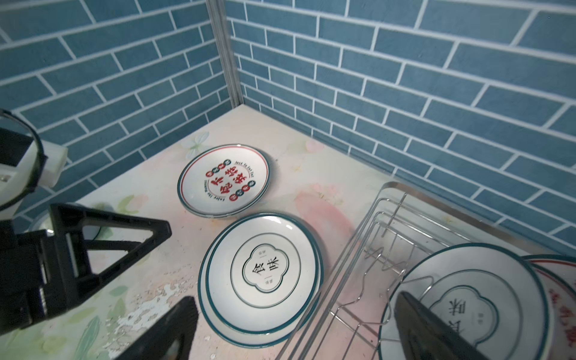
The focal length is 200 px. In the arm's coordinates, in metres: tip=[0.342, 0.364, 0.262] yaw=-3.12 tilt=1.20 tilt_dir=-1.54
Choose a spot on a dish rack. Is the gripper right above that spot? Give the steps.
Dish rack: pixel (339, 336)
Spot straight below the gripper: (295, 357)
Error right in the picture ≈ 0.062 m
Error up in the picture ≈ 0.022 m
Picture right, in the arm's axes = (cos(yaw), sin(yaw)) = (cos(-3.12), sin(-3.12)) = (-1.000, -0.022)
Picture up, in the arm's axes = (-sin(yaw), cos(yaw)) = (0.022, -1.000)
Move = error right × picture right + error up × picture up = 0.062 × (-1.000, -0.022) + 0.022 × (0.022, -1.000) = (-0.062, -0.023) m
New position = tip + move = (0.342, 0.364) + (-0.062, -0.023) = (0.280, 0.341) m
Distance to move = √((-0.062)² + (-0.023)²) = 0.066 m
Lined up (within 0.02 m)? 0.066 ≥ 0.02, so no
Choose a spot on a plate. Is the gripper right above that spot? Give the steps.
Plate: pixel (223, 181)
Spot straight below the gripper: (295, 357)
Error right in the picture ≈ -0.162 m
Error up in the picture ≈ 0.296 m
Picture right, in the arm's axes = (cos(yaw), sin(yaw)) = (cos(-3.12), sin(-3.12)) = (-1.000, -0.022)
Picture up, in the arm's axes = (-sin(yaw), cos(yaw)) = (0.022, -1.000)
Move = error right × picture right + error up × picture up = -0.162 × (-1.000, -0.022) + 0.296 × (0.022, -1.000) = (0.169, -0.292) m
New position = tip + move = (0.342, 0.364) + (0.169, -0.292) = (0.511, 0.072) m
Distance to move = √(0.169² + (-0.292)²) = 0.337 m
Lined up (within 0.02 m)? 0.337 ≥ 0.02, so no
